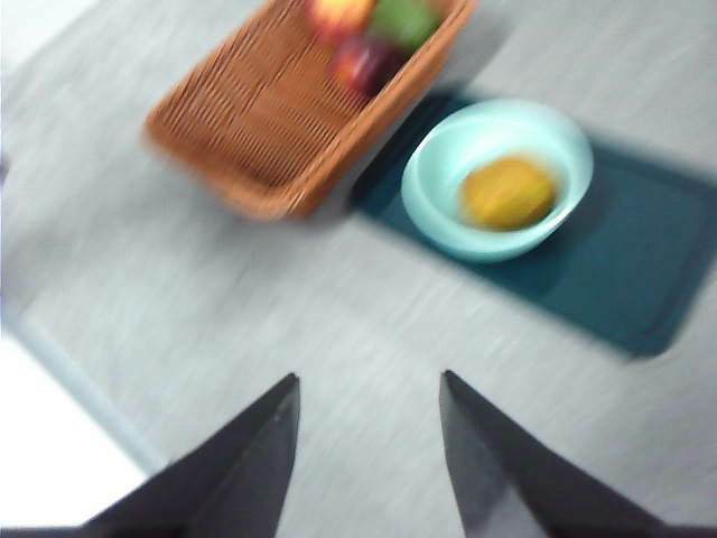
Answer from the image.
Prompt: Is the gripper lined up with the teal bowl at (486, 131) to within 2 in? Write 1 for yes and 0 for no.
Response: 0

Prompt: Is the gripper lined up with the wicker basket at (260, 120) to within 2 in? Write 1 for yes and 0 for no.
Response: 0

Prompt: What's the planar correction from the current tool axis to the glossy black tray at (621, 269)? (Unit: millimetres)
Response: Shift 181 mm right and 60 mm down.

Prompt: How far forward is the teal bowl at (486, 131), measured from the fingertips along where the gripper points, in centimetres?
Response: 30.3 cm from the fingertips.

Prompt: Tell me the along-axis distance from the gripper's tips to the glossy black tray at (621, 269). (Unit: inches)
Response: Estimated 9.2 in.

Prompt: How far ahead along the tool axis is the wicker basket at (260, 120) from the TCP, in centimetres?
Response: Estimated 42.0 cm.

